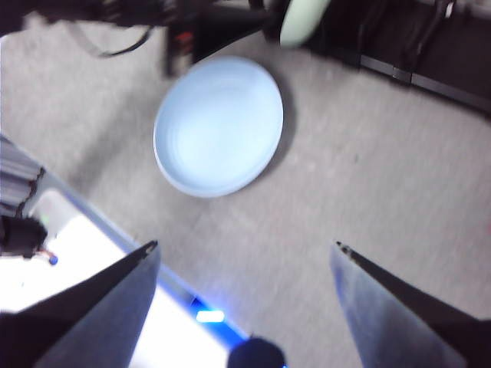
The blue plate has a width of 0.203 metres.
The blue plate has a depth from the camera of 0.512 metres.
